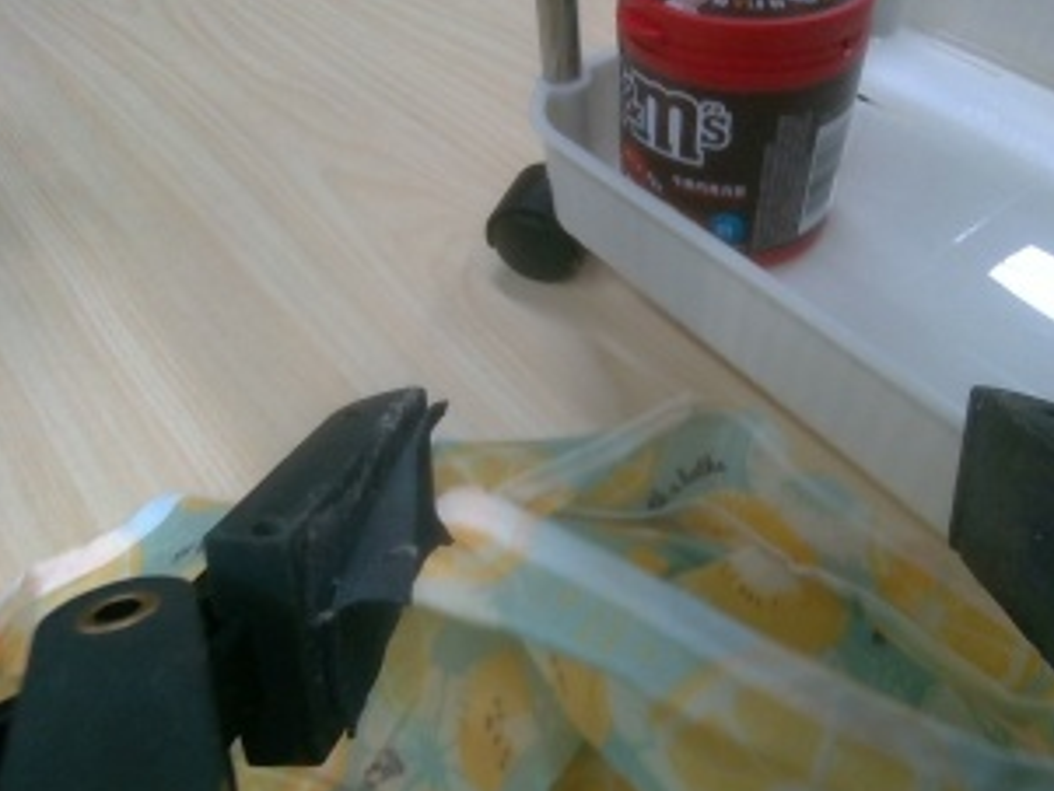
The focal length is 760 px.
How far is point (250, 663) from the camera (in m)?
0.066
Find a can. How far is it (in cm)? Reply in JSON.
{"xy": [744, 33], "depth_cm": 17.2}
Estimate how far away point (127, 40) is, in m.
0.398
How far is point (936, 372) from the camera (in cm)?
21.1
